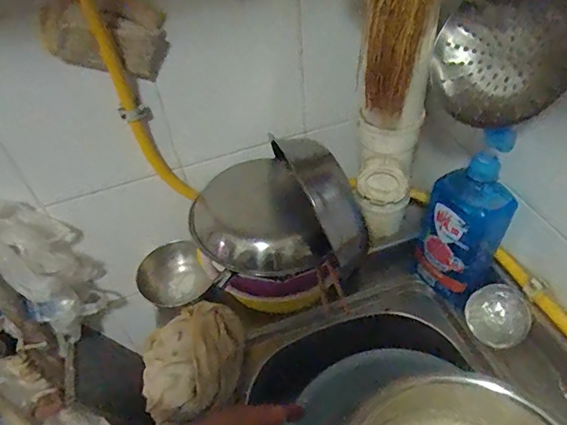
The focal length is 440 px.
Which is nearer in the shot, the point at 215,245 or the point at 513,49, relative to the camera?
the point at 513,49

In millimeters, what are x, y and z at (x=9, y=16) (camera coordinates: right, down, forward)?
(-282, -202, 455)

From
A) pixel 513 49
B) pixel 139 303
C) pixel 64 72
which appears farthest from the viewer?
pixel 139 303

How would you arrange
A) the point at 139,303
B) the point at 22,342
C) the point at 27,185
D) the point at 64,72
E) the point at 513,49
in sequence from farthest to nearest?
the point at 139,303, the point at 22,342, the point at 27,185, the point at 64,72, the point at 513,49

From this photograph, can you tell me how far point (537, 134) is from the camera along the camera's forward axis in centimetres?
52.2

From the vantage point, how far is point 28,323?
0.66 meters

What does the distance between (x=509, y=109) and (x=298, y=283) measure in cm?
31.6

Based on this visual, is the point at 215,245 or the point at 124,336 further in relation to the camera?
the point at 124,336

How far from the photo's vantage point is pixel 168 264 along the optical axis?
70.8 cm

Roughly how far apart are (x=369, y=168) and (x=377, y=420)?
0.980 feet

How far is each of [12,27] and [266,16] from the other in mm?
297

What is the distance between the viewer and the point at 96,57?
20.44 inches

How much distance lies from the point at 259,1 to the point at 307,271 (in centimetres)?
35.4

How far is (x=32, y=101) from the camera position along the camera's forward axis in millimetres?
552

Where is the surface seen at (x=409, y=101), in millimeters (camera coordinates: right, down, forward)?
(149, -131, 522)

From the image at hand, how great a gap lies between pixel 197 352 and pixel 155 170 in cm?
26.6

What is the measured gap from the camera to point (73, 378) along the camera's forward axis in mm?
697

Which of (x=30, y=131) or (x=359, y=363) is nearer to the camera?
(x=30, y=131)

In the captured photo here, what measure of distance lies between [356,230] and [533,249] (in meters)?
0.23

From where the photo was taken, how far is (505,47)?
1.569ft

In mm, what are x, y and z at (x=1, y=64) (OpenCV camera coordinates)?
(-321, -169, 503)

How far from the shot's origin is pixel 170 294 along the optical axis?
69.0 cm

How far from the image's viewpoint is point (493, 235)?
576mm
